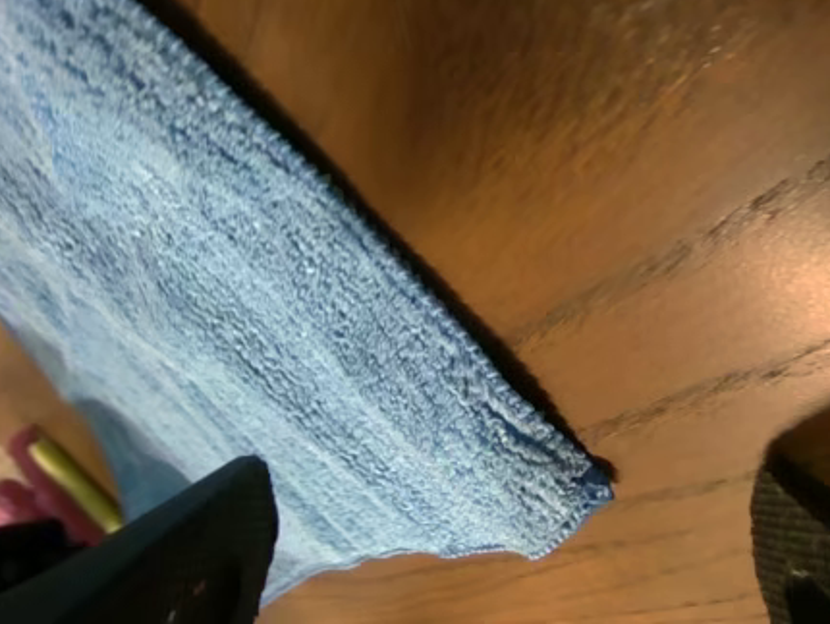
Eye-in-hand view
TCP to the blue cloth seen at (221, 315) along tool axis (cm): 7.1
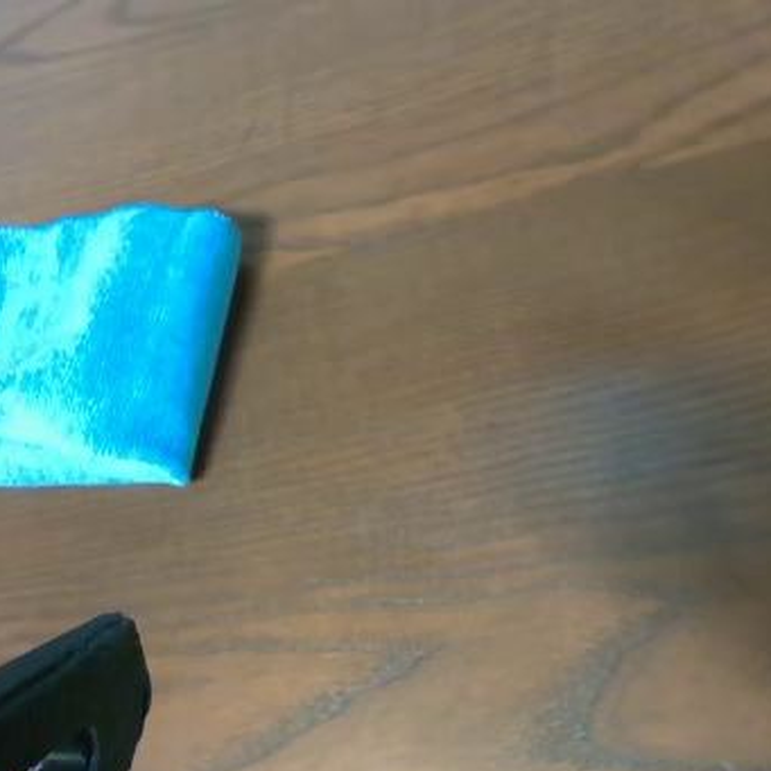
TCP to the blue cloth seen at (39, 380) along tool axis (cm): 18.4
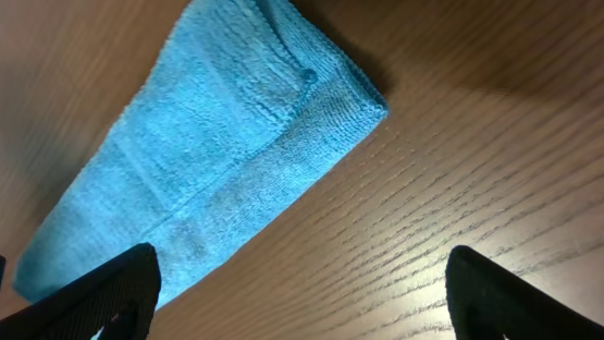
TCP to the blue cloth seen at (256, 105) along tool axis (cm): 8.1
